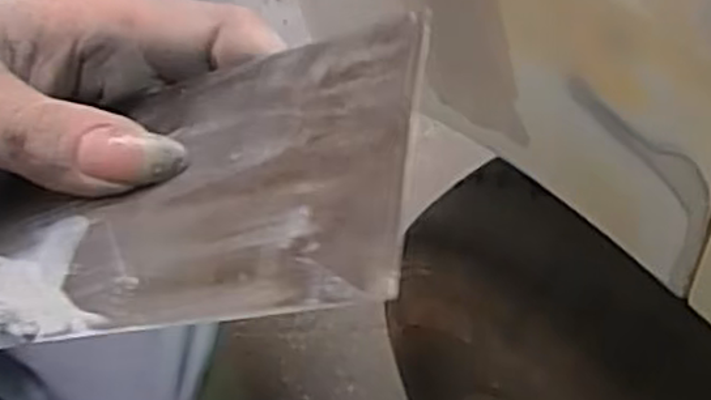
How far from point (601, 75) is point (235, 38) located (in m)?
0.089

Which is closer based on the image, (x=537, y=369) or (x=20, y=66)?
(x=20, y=66)

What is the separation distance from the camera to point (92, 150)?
0.701 feet

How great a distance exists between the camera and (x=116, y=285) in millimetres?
196

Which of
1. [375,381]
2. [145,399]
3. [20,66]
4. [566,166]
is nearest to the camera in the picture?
[20,66]

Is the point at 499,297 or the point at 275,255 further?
the point at 499,297

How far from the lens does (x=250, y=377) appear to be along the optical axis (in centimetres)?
85.5

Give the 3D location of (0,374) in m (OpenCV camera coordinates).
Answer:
(-0.224, 0.110, 0.559)

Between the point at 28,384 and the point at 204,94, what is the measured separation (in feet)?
1.272

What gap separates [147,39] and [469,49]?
102 millimetres

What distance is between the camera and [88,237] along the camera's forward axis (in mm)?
211

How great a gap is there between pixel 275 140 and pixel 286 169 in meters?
0.011

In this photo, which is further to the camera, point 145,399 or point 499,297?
point 145,399

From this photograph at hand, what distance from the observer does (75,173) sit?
215 millimetres

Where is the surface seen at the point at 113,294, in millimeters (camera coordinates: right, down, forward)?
(-53, 21, 195)

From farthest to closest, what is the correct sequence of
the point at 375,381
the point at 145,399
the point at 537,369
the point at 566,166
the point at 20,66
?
the point at 375,381 → the point at 145,399 → the point at 537,369 → the point at 566,166 → the point at 20,66

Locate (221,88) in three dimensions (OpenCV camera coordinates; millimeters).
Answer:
(-33, -28, 223)

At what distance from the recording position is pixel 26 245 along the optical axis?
0.223 m

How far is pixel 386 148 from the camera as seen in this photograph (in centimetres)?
18.2

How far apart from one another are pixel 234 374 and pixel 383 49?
2.272ft

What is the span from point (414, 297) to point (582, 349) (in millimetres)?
168

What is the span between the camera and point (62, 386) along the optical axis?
21.46 inches

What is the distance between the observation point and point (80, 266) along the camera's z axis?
0.207m
